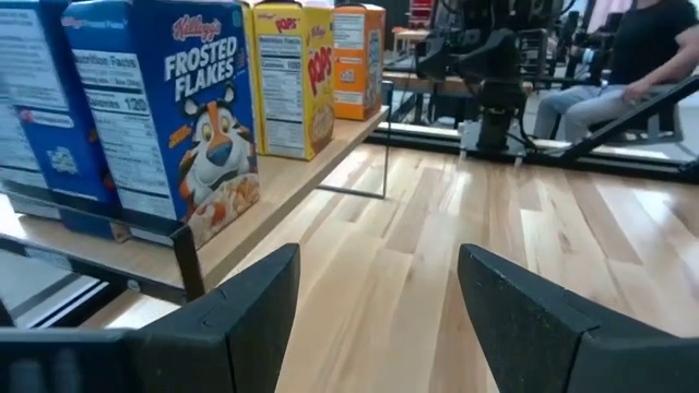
whats the distance to the blue cereal box at (161, 54) from the gripper fingers
Measure in inches. Roughly is fine.
5
Sideways distance, fingertips to the yellow box at (292, 23)? Measure in inches. Roughly is fine. Count right as positive.
-2
sideways and vertical correction to aim the gripper at the orange box at (360, 18)? Measure in inches. Roughly is fine. Positive means right and up.
0, 4
In this camera frame, is the yellow box at (292, 23) above or below where the gripper is pointing, i.e. should it move up or down?
up
Report the depth value at the yellow box at (292, 23). Measure in inches. Roughly is fine.
10
After a 5 inches push forward along its pointing axis, is the end effector still shy of the orange box at (360, 18)?
Yes.
